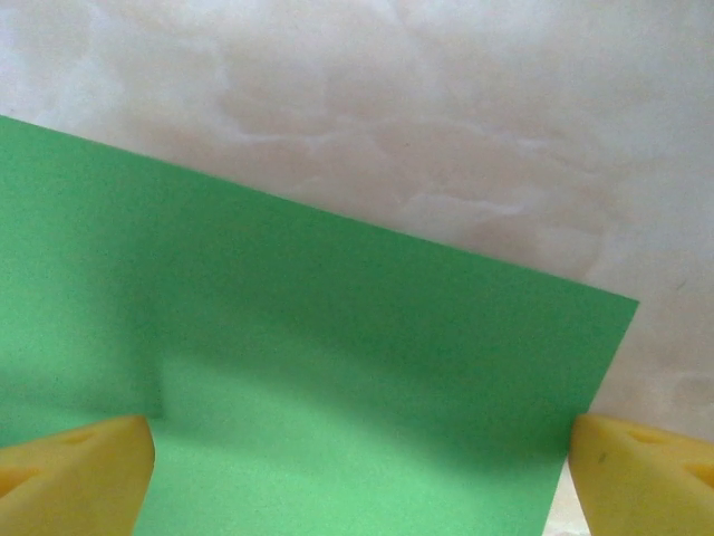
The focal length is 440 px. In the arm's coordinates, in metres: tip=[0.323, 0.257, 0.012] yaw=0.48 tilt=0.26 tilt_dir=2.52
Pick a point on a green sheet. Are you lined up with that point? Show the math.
Green sheet: at (338, 376)
Spot straight below the gripper: (362, 428)
Offset right in the picture ≈ -0.005 m
Offset up in the picture ≈ 0.012 m
Picture right, in the arm's axes = (cos(yaw), sin(yaw)) = (cos(0.48), sin(0.48)) = (0.887, 0.462)
Picture up, in the arm's axes = (-sin(yaw), cos(yaw)) = (-0.462, 0.887)
Move = offset right · picture right + offset up · picture up = -0.005 · (0.887, 0.462) + 0.012 · (-0.462, 0.887) = (-0.010, 0.008) m
Goal = tip + move = (0.323, 0.257) + (-0.010, 0.008) = (0.313, 0.265) m
Length of the move = √((-0.010)² + 0.008²) = 0.013 m
Lined up (within 0.02 m)? 0.013 < 0.02, so yes
